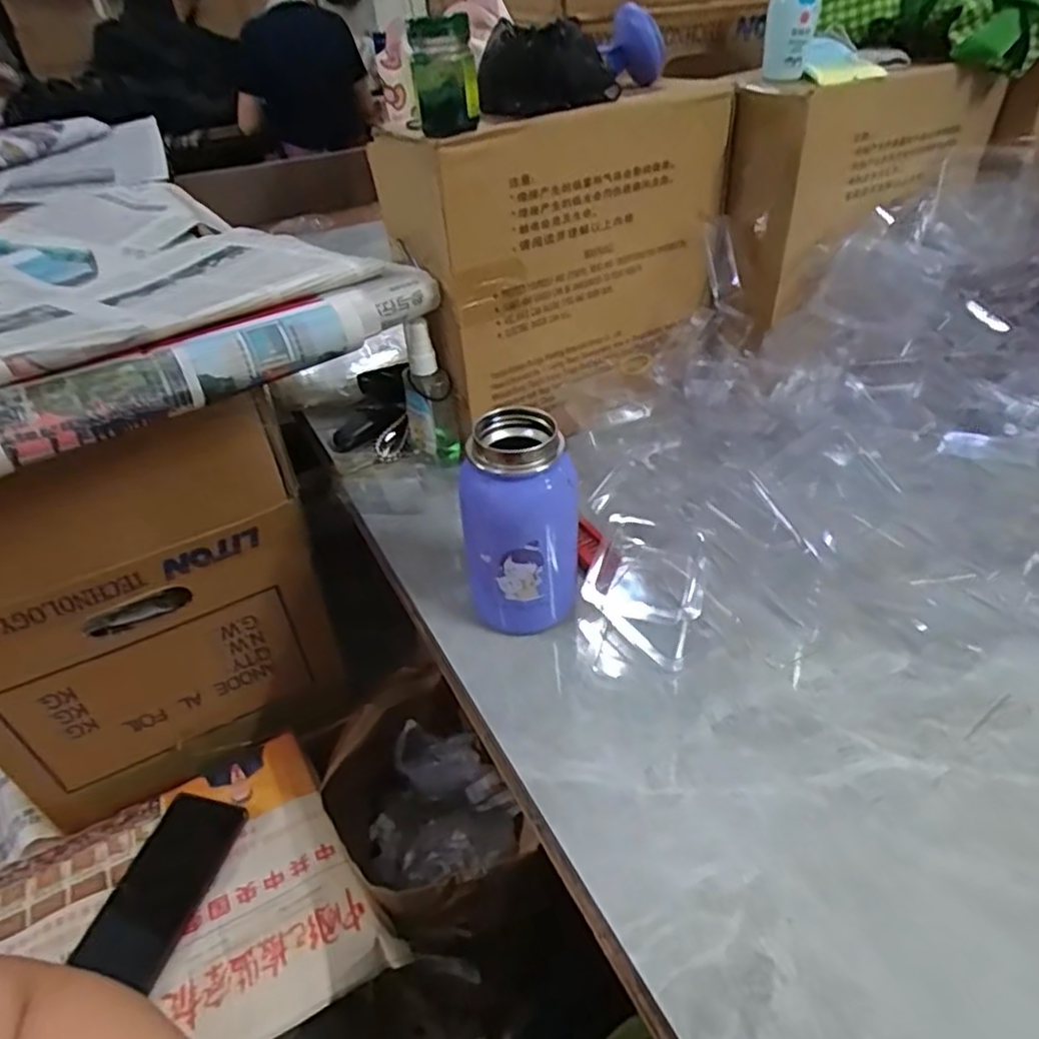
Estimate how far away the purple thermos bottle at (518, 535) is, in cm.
43.8
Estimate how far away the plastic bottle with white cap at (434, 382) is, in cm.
60.5
